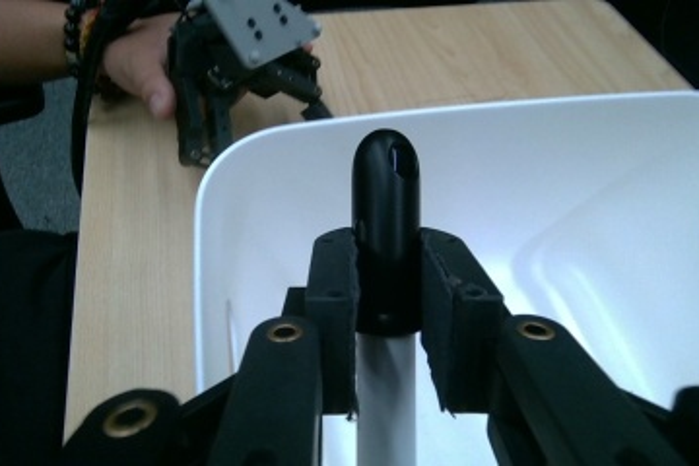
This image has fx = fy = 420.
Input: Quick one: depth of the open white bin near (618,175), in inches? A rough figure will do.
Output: 9
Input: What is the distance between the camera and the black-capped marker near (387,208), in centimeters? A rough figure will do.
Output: 10
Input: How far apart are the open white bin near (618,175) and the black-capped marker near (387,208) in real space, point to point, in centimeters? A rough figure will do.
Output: 21
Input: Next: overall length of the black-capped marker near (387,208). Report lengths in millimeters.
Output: 48
